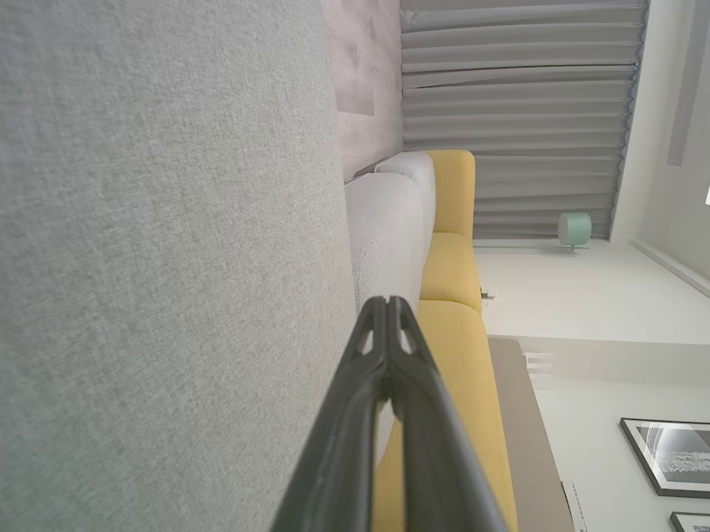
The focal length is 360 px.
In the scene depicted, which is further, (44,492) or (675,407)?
(675,407)

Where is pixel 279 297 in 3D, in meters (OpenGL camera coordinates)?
(-0.048, -0.020, -0.235)

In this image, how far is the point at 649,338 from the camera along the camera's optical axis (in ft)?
5.805

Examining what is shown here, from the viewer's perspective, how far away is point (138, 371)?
0.137 meters

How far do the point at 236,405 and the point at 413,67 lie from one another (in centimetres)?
368.3

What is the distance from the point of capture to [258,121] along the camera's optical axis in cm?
21.8

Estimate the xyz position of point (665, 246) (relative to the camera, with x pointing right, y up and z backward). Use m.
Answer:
(2.665, 0.176, -2.831)

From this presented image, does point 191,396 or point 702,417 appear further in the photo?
point 702,417

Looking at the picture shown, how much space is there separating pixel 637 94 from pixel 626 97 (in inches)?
3.38

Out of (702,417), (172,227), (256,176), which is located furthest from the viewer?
(702,417)

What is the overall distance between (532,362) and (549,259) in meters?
1.445

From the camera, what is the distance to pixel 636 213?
3.195 meters

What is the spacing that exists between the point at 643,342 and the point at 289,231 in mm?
2207

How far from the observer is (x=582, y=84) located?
9.846ft

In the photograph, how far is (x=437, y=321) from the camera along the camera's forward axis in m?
1.547

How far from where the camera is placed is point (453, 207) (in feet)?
9.061

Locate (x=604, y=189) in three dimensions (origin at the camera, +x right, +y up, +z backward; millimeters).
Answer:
(2371, 736, -3237)

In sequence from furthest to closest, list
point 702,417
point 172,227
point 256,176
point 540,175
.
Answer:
point 540,175 → point 702,417 → point 256,176 → point 172,227

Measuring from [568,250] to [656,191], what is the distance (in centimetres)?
93.3

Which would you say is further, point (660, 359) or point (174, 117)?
point (660, 359)

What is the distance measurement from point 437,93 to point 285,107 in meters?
3.506

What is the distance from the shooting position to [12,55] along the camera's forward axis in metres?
0.102

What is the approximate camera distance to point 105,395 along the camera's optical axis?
0.125m
